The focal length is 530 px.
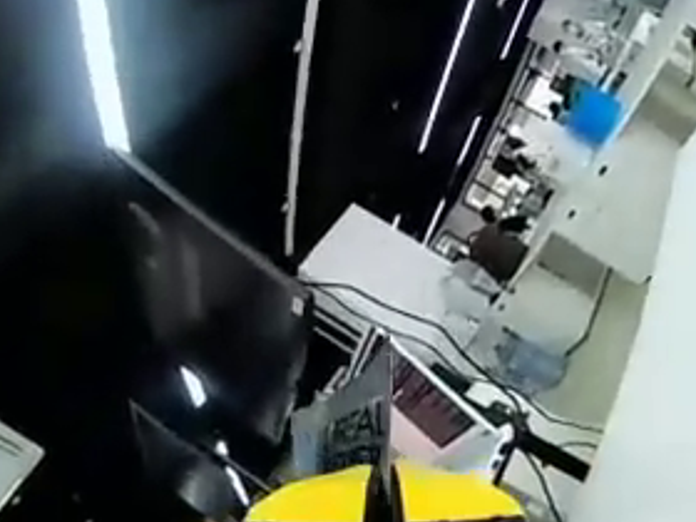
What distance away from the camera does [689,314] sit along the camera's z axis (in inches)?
23.07

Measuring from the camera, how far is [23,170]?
6.241 ft

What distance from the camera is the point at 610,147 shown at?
239.3cm

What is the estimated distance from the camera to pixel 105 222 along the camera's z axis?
2.463 m

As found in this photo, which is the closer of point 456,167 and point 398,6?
point 398,6

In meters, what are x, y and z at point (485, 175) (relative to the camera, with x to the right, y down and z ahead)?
(1.385, -0.862, 5.101)

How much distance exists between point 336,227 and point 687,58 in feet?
11.071

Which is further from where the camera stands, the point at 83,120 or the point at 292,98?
the point at 292,98

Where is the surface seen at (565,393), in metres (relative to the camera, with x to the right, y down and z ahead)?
(1.415, 0.893, 3.164)

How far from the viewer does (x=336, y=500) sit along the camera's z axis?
0.309 feet

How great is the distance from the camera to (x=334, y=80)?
3491 millimetres

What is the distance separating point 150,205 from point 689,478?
0.715 metres

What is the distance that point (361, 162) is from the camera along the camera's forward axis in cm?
446.8

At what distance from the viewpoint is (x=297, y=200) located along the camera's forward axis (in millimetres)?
4063

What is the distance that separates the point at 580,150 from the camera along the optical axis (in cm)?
274.8

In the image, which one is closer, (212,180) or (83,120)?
(83,120)

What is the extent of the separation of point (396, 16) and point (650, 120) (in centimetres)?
201.5

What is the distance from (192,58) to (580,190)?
216.7 cm

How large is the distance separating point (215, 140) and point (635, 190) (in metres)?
2.316

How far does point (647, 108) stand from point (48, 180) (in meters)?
3.053

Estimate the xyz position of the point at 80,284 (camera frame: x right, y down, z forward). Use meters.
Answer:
(-1.428, 0.139, 2.540)

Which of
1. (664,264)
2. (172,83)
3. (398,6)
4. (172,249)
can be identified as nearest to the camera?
(172,249)

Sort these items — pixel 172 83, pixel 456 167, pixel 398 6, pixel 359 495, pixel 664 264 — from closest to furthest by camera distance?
pixel 359 495, pixel 664 264, pixel 172 83, pixel 398 6, pixel 456 167
